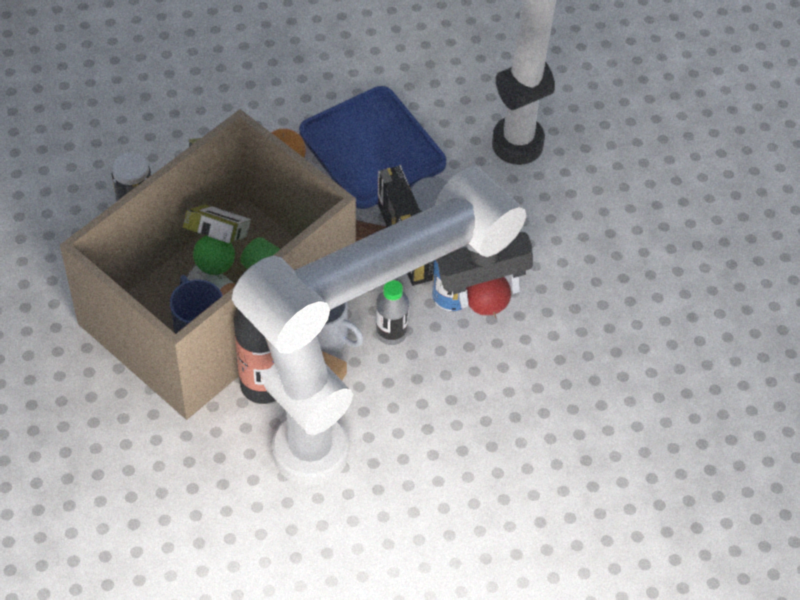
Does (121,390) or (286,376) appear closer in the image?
(286,376)

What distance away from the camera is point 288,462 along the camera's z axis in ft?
8.926

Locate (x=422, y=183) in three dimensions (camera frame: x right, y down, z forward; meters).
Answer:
(0.038, -0.199, 3.030)

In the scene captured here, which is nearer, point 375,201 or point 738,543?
point 738,543

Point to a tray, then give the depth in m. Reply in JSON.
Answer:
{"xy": [371, 143], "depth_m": 3.118}

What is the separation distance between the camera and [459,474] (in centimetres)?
275.6

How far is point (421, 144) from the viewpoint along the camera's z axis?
3.119m

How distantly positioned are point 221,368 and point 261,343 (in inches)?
5.37

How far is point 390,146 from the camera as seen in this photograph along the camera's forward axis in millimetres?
3115

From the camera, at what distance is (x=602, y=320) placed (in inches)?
115.08

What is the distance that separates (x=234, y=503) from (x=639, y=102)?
106.3 cm

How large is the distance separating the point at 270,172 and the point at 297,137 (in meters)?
0.157

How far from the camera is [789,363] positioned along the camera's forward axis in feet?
9.463

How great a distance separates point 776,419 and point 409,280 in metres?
0.638

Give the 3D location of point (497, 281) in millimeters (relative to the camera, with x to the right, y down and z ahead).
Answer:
(154, -29, 2808)

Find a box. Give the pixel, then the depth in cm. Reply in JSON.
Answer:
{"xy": [216, 223], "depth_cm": 283.3}

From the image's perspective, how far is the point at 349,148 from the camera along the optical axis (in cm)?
311.1

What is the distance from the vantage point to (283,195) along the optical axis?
2927 mm

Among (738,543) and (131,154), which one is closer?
(738,543)
